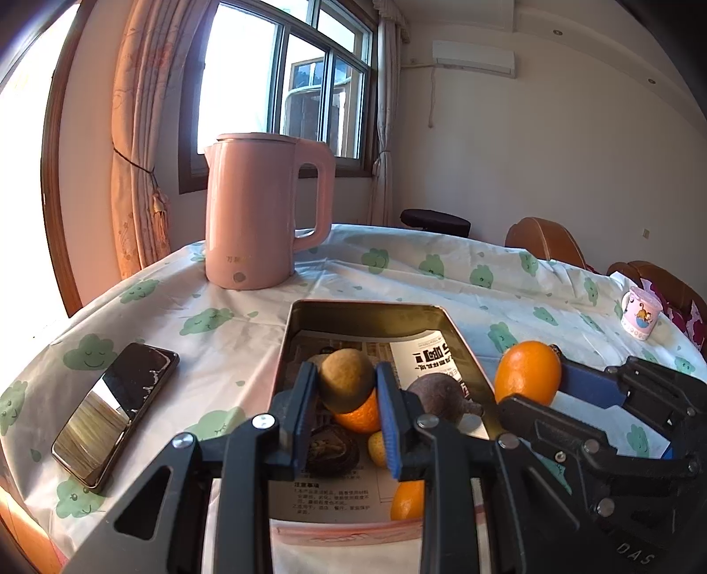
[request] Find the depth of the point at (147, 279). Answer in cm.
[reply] 29.9
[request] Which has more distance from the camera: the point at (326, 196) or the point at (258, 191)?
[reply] point at (326, 196)
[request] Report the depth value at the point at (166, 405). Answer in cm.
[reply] 17.2
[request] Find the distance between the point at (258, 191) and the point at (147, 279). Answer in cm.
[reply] 19.7
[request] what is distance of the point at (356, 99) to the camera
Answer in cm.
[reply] 184.8
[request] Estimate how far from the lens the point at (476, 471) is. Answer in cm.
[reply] 6.2
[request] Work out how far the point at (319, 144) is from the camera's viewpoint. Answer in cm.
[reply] 32.8
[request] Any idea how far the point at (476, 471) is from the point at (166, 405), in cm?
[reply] 21.7
